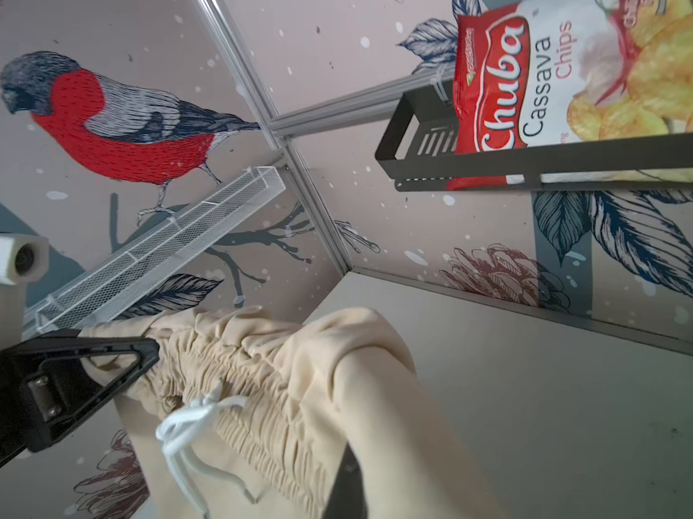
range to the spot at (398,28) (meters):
0.47
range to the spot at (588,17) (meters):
0.24
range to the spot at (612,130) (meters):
0.24
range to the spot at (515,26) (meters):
0.29
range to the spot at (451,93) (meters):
0.41
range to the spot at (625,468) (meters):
0.36
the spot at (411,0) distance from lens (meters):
0.43
